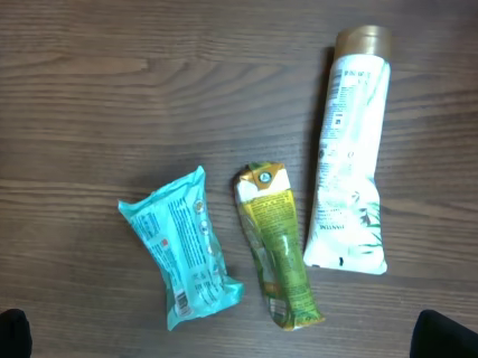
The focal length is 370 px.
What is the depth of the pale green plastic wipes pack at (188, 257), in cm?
32.6
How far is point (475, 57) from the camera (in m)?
0.341
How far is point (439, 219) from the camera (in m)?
0.341
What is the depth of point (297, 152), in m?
0.345
